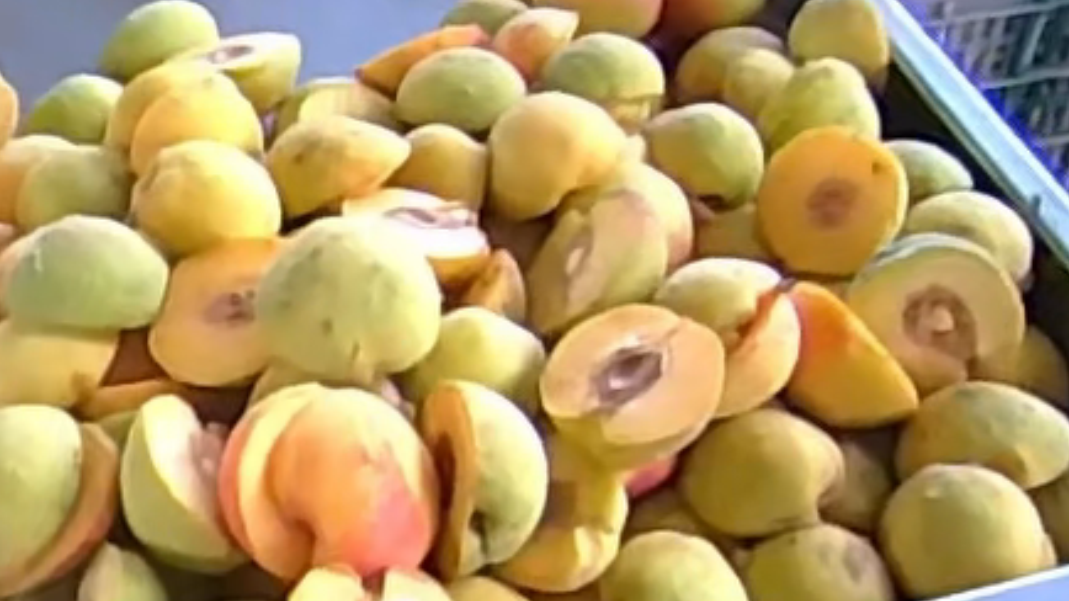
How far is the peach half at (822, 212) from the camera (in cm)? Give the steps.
Opposite edges: (754, 202), (909, 202)
Physical size ~ 6.6 cm
Size in pixels = 909 - 754 = 155 px
Focal length ~ 1440 px
Depth = focal length * physical size / size in pixels = 1440 * 6.6 / 155 = 61.3 cm
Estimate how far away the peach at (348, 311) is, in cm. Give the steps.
Opposite edges: (253, 302), (442, 302)
Physical size ~ 6.8 cm
Size in pixels = 442 - 253 = 189 px
Depth = focal length * physical size / size in pixels = 1440 * 6.8 / 189 = 51.8 cm
